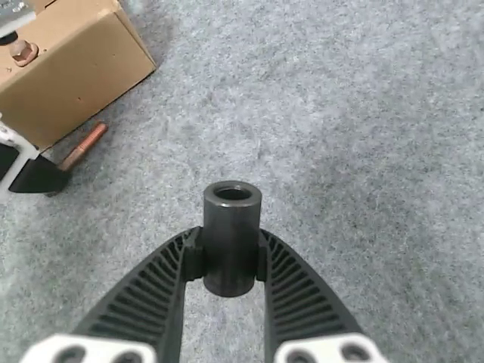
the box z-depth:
27 cm
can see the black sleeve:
True
